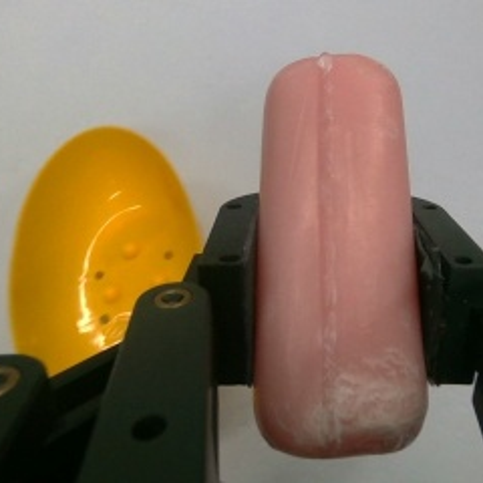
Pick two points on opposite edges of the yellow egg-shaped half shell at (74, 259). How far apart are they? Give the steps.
Physical size ≈ 8.6 cm
Opposite edges: (10, 326), (168, 162)
Size in pixels = √((168 − 10)² + (326 − 162)²) = 228 px
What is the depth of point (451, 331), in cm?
8.1
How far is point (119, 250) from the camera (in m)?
0.197
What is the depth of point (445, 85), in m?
0.269
